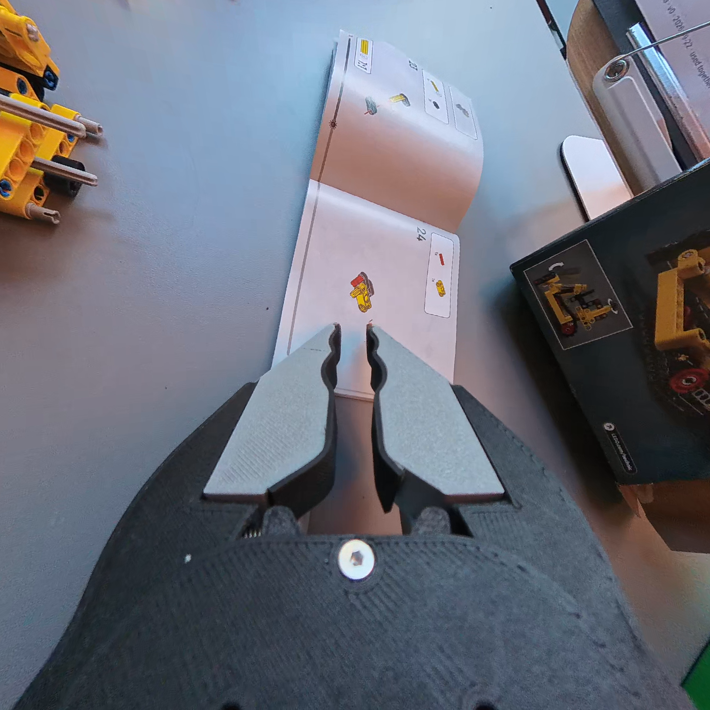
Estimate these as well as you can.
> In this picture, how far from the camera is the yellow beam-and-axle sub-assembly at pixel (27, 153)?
10.3 cm
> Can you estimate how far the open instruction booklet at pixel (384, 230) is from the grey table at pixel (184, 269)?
10.9 cm
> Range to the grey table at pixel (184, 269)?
13.7 cm
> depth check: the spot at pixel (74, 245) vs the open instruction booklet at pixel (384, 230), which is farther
the open instruction booklet at pixel (384, 230)
